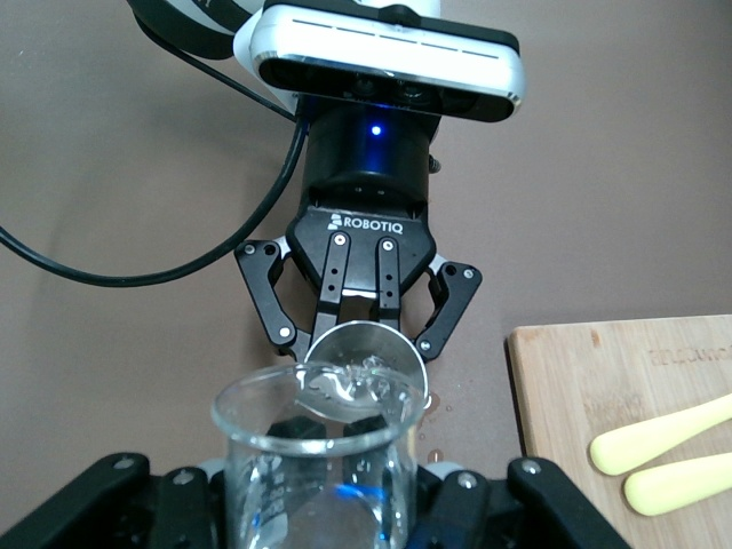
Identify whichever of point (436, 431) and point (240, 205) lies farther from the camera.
Point (240, 205).

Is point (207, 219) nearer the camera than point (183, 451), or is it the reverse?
Point (183, 451).

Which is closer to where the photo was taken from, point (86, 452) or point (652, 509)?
Point (652, 509).

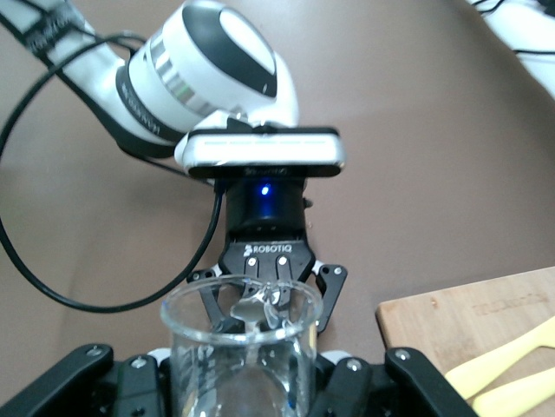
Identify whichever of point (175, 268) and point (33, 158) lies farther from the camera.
Point (33, 158).

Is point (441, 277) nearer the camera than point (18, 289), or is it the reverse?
Point (441, 277).

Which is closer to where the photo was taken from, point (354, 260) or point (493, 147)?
Point (354, 260).

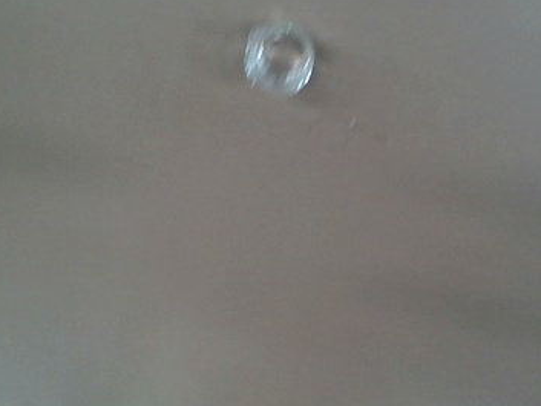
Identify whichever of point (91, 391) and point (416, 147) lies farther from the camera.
Point (91, 391).

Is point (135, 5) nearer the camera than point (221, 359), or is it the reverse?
Point (135, 5).

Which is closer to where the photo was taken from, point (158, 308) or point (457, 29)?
Point (457, 29).

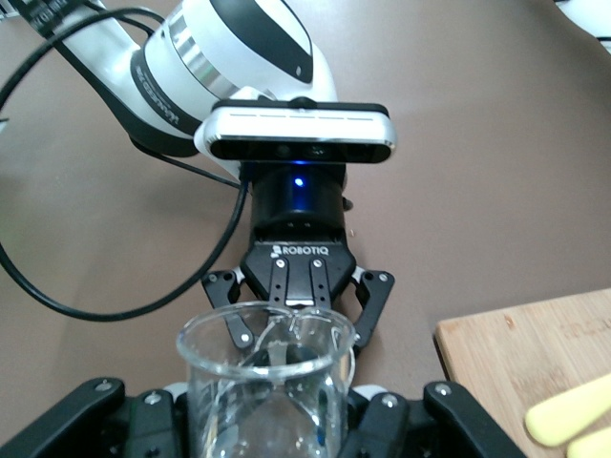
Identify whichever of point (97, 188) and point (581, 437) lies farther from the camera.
Point (97, 188).

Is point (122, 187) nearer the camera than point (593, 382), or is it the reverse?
Point (593, 382).

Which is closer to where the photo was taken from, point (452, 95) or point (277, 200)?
Point (277, 200).

